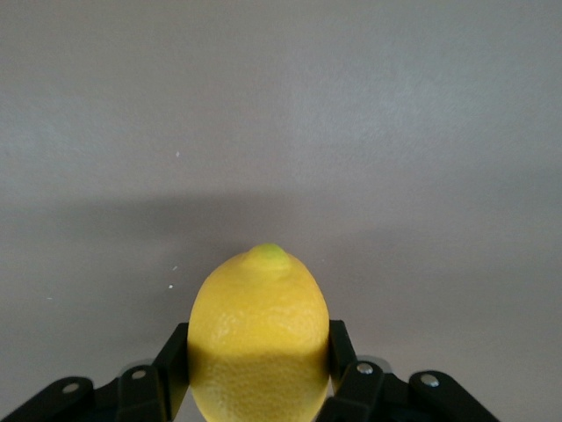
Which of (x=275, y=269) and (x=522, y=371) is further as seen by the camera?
(x=522, y=371)

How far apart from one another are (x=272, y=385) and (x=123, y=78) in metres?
0.213

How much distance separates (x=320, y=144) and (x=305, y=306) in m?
0.132

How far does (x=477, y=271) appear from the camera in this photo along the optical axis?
24.6cm

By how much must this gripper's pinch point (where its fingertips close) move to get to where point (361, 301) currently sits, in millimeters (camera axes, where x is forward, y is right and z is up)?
(86, 68, -6)

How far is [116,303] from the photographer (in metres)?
0.252

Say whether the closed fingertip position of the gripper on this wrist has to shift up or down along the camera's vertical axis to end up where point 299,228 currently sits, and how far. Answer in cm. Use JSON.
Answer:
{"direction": "up", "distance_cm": 4.9}

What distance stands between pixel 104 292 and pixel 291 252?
0.142m

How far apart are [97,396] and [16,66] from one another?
0.231 metres

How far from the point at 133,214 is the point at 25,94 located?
0.108 m

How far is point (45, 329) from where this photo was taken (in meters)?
0.256

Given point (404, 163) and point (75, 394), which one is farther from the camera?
point (404, 163)

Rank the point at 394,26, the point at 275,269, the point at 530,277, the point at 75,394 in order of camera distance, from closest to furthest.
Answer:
the point at 75,394 → the point at 275,269 → the point at 394,26 → the point at 530,277

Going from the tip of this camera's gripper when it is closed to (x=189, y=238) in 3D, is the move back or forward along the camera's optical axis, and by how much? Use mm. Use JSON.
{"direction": "forward", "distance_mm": 80}

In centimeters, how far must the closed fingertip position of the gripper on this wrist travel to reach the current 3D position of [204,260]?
9.8

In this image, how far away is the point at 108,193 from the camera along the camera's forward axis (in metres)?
0.239

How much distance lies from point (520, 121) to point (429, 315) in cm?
14.9

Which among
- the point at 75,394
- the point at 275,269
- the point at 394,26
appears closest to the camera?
the point at 75,394

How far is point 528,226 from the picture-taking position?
240 mm

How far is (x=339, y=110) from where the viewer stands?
22.9 centimetres

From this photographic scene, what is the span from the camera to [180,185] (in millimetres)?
238

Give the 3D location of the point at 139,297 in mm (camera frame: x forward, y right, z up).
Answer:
(251, -107, -63)

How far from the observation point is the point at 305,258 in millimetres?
245

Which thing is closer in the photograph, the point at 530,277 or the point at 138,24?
the point at 138,24

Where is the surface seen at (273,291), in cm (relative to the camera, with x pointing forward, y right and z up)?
(12.9, -0.4, -3.0)

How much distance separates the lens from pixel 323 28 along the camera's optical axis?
221mm

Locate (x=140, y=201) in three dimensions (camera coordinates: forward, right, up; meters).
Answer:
(0.240, -0.101, 0.008)
